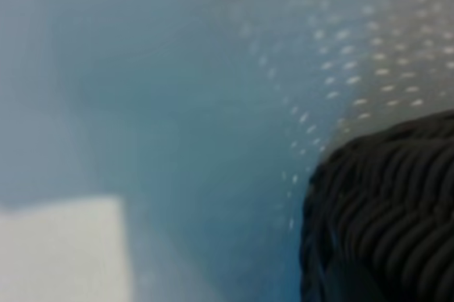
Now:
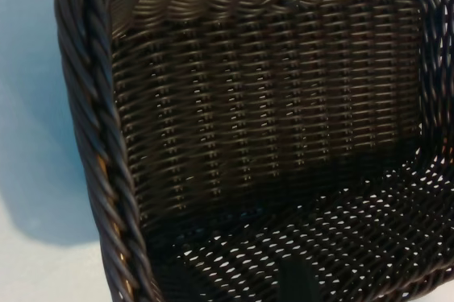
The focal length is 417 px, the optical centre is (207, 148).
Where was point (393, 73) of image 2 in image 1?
out of view
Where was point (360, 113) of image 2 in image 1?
out of view
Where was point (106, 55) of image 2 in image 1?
moved
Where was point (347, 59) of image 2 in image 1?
out of view
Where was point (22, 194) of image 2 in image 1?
out of view
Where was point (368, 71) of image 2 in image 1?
out of view
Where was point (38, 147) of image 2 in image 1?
out of view
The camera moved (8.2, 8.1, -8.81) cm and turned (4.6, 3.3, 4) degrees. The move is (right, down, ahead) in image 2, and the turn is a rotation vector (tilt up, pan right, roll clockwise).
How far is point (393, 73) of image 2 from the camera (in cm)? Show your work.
Same point in image 1: out of view, so can't triangulate
Estimated depth: about 19.2 cm
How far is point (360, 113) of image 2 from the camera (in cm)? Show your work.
Same point in image 1: out of view, so can't triangulate
Estimated depth: about 18.8 cm
